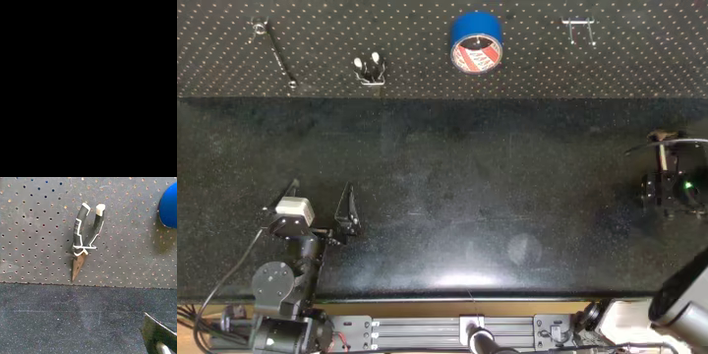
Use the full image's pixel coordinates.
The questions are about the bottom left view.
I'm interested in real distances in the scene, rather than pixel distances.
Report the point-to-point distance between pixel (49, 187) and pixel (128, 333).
29.7 centimetres

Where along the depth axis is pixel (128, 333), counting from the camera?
29.7 centimetres

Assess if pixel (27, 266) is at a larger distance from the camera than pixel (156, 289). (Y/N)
N

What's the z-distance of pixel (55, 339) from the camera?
24.8 centimetres

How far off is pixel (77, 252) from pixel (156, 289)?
24.7 centimetres

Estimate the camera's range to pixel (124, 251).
37.6 centimetres

